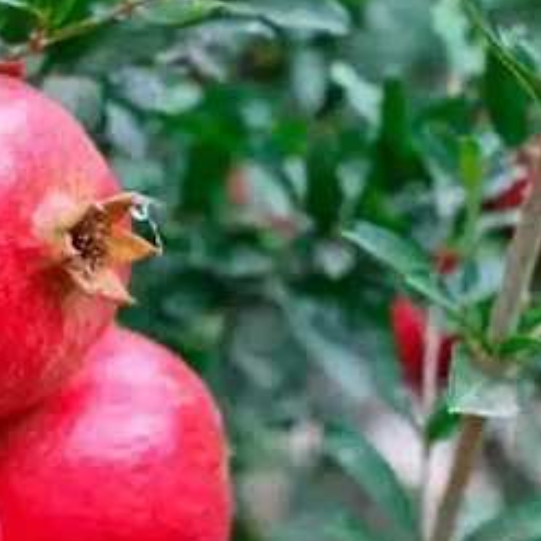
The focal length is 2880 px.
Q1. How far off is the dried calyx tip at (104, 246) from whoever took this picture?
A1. It's roughly 69.9 cm from the lens.

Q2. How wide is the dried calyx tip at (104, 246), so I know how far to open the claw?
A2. Around 2.5 cm across.

